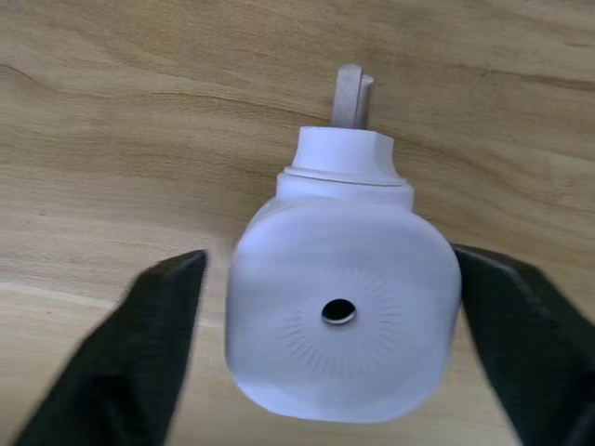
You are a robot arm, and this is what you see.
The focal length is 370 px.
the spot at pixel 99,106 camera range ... 11.7 cm.
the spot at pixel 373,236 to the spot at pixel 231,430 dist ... 10.6 cm.
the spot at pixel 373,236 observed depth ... 8.0 cm.
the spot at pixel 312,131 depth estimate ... 8.7 cm.
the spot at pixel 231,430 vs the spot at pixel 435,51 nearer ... The spot at pixel 435,51.
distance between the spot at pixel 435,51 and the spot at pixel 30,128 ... 13.6 cm.
